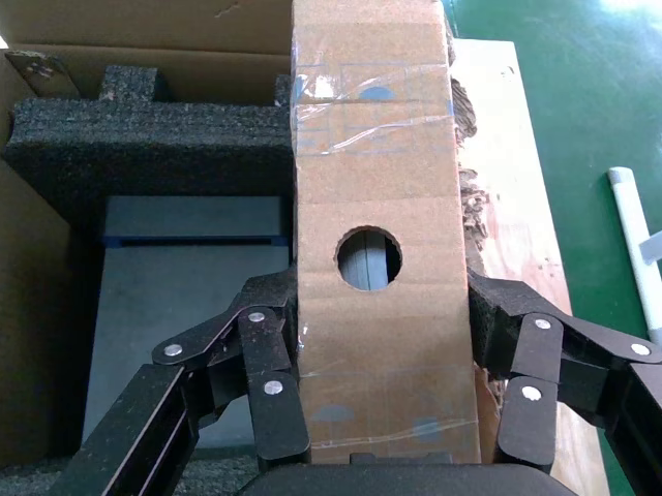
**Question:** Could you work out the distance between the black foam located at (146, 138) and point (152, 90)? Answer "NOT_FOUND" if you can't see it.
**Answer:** 4.6 cm

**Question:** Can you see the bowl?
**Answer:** no

